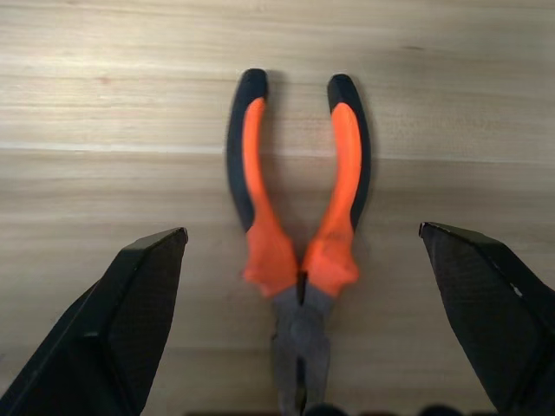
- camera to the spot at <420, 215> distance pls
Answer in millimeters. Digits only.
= 154
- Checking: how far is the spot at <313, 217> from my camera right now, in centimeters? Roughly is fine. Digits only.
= 15
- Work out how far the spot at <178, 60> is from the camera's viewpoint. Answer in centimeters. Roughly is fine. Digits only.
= 16
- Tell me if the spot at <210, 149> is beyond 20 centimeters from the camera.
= no
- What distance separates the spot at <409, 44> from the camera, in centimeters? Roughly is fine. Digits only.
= 17
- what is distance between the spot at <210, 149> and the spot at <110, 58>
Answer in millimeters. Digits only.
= 64
